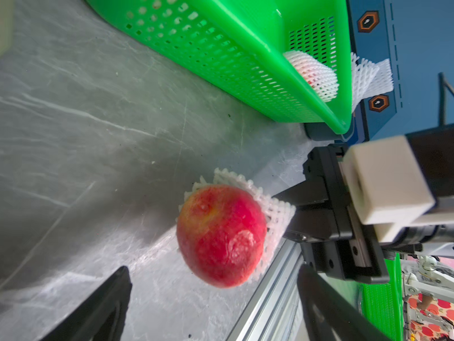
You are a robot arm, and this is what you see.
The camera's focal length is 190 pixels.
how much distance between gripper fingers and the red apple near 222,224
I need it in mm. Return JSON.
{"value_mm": 23}

